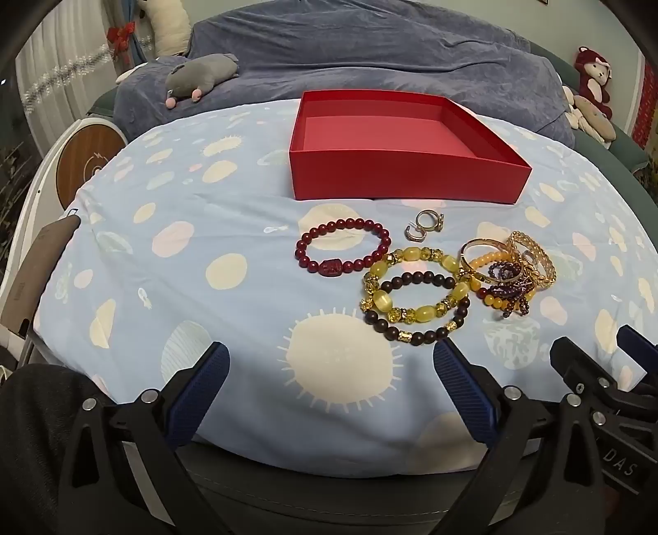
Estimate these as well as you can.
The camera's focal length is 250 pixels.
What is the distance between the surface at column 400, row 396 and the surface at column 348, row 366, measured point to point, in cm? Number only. 3.4
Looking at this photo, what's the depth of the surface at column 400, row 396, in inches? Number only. 4.8
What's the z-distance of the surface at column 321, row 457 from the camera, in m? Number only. 0.104
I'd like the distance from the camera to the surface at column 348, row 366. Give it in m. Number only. 0.133
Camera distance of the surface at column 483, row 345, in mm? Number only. 134
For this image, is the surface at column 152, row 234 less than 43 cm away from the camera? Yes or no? Yes.
